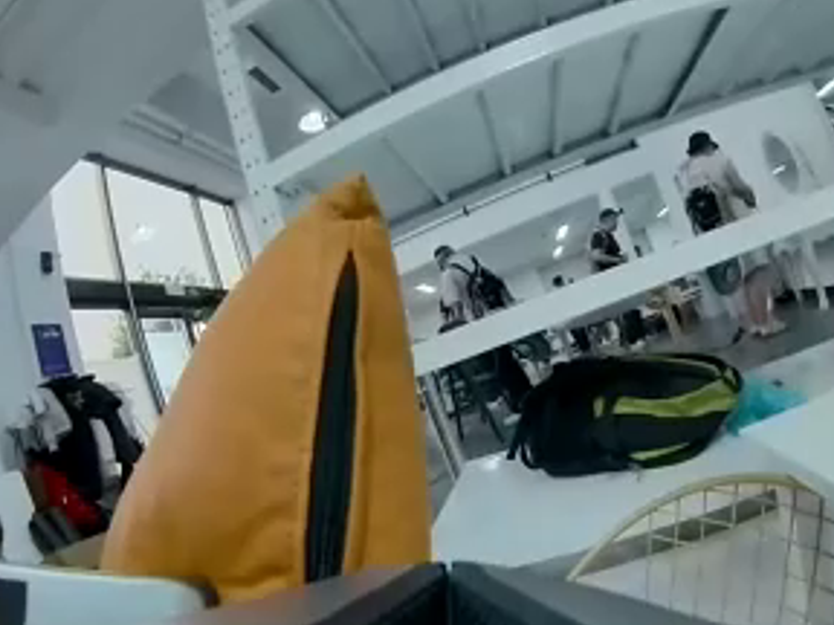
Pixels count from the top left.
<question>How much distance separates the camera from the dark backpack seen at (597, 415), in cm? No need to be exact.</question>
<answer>Depth: 80 cm.</answer>
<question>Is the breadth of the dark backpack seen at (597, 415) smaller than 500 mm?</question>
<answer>yes</answer>
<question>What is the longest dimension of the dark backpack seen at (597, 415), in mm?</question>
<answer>Approximately 402 mm.</answer>
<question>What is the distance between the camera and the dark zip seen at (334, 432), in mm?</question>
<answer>Around 151 mm.</answer>
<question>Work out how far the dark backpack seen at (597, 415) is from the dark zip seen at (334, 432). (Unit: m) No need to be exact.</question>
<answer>I get 0.72 m.</answer>
